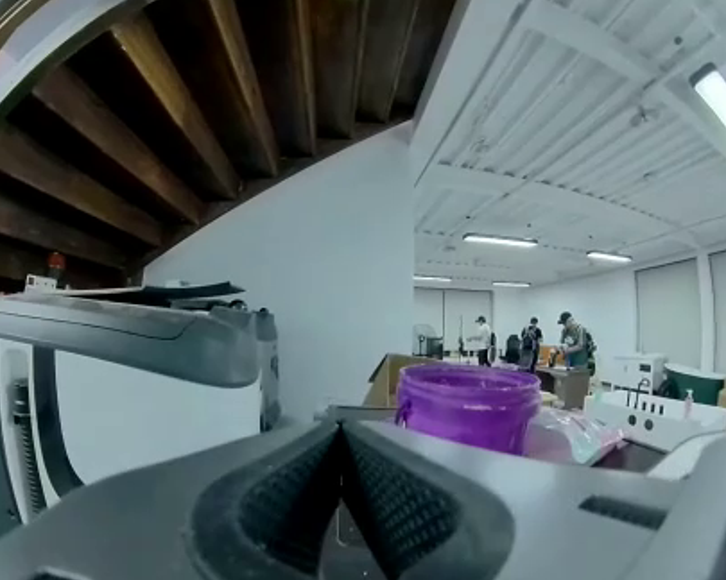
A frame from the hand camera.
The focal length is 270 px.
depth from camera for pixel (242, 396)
Approximately 15.1 in.
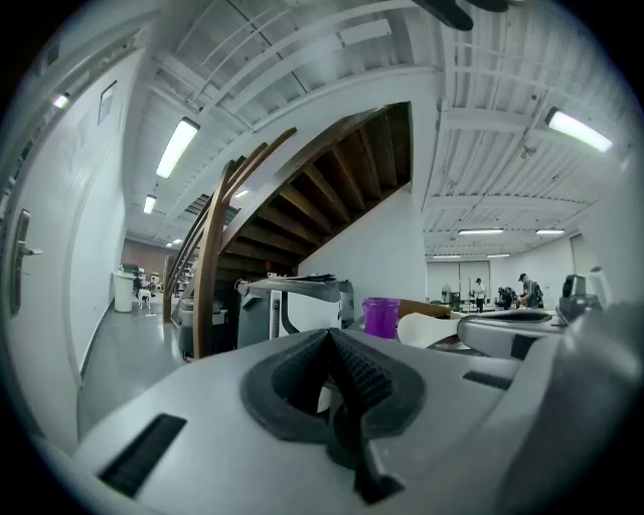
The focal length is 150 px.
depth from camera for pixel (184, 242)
Approximately 70.2 in.
